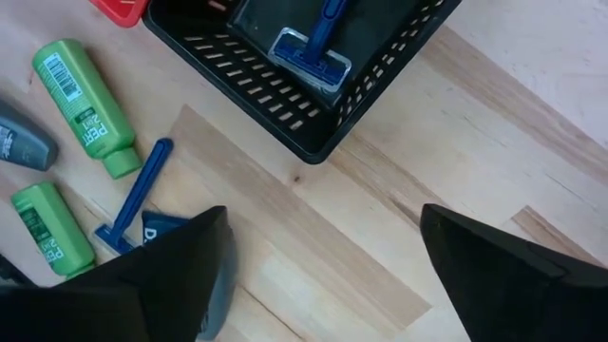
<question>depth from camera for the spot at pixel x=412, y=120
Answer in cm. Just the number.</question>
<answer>17.7</answer>
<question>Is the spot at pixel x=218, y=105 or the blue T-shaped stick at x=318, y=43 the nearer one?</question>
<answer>blue T-shaped stick at x=318, y=43</answer>
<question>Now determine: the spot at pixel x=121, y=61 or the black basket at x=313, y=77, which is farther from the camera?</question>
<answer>spot at pixel x=121, y=61</answer>
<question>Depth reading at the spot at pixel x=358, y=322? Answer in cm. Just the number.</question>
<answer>22.5</answer>
